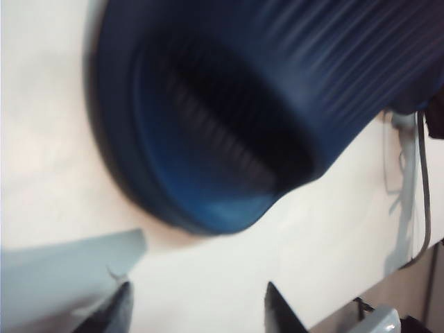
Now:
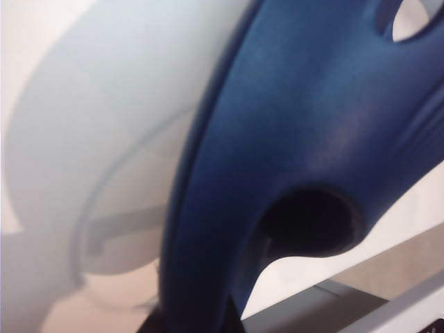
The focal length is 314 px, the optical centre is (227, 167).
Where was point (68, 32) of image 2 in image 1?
out of view
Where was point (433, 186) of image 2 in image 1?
[339, 264]
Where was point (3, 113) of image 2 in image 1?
out of view
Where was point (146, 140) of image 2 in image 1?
out of view
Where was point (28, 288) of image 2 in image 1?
out of view
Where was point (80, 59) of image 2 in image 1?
out of view
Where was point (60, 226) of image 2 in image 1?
out of view
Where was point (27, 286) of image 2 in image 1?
out of view
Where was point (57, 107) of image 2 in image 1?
out of view
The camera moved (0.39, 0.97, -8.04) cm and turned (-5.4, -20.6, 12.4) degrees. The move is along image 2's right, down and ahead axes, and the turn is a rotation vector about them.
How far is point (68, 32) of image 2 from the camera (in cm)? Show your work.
Match in image 1: out of view, so can't triangulate
Depth by eye ≈ 16.1 cm
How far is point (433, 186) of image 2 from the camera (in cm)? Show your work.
Match in image 1: (339, 264)
Lens distortion: small
Corrected for the turn = (339, 264) rotated by (5.4, 20.6, -12.4) degrees = (508, 206)
Shift in x = 508 − 433 = 75 px
Pixels from centre = 508 − 227 = 281 px
Depth = (focal length × move right − pixels from centre × move ahead) ÷ shift = (314 × 0.39 − 281 × (-8.04)) ÷ 75 = (122.46 − (-2259.24)) ÷ 75 = 2381.7 ÷ 75 = 31.8 cm
